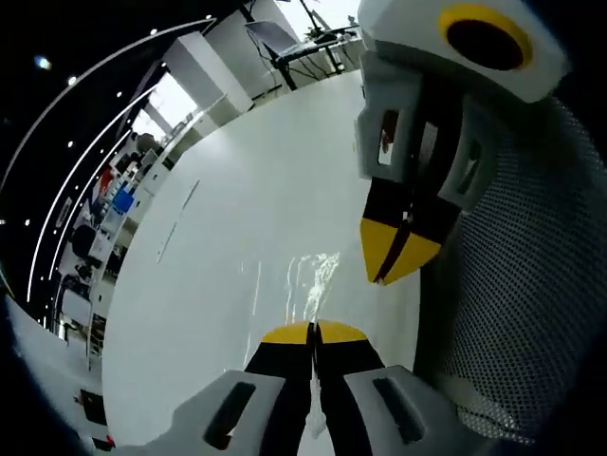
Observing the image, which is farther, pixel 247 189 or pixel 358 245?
pixel 247 189

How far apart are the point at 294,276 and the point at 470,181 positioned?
20.1 cm

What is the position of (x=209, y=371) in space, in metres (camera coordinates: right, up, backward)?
(-0.140, -0.201, -0.204)

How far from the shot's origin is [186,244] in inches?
15.53

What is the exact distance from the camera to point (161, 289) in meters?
0.362

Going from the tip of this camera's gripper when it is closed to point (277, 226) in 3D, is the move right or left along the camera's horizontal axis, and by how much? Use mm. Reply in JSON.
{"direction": "left", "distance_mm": 42}

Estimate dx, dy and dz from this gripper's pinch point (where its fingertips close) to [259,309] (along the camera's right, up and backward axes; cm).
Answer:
(-5.8, -4.8, -10.3)

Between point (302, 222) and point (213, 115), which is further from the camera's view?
point (213, 115)

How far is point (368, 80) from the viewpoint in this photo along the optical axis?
72 millimetres

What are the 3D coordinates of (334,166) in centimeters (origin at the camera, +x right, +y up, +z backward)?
(4.0, 9.7, -30.3)

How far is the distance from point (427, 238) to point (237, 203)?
1.138 feet

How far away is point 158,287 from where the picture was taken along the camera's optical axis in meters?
0.372

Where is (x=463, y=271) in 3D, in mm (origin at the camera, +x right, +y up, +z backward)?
(142, -39, -142)

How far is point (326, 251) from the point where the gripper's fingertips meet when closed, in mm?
111

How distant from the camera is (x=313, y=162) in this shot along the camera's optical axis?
0.332 meters

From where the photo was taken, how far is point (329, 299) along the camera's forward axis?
198 mm

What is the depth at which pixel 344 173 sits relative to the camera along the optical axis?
0.934 feet

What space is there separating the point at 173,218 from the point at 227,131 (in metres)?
0.455

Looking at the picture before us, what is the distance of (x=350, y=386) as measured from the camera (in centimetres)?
5.0

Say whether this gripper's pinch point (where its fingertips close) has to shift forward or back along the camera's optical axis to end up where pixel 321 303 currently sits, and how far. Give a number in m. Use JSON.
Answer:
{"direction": "forward", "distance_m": 0.075}

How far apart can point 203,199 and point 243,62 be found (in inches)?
190.19

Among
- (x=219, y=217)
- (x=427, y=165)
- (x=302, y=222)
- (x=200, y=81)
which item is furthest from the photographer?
(x=200, y=81)

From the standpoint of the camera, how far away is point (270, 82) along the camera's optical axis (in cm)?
372.0

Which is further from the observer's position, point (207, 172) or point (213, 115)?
point (213, 115)

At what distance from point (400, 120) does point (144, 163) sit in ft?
13.764

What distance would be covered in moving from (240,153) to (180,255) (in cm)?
31.5

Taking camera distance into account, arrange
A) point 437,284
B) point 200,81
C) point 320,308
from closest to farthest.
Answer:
point 437,284
point 320,308
point 200,81
